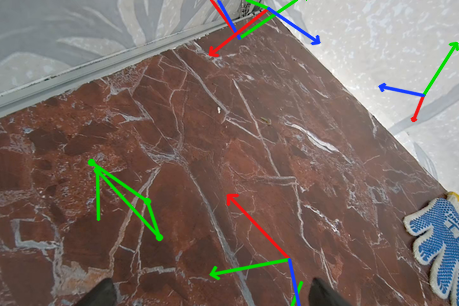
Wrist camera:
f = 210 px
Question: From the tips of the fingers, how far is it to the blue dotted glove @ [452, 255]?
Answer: Approx. 433 mm.

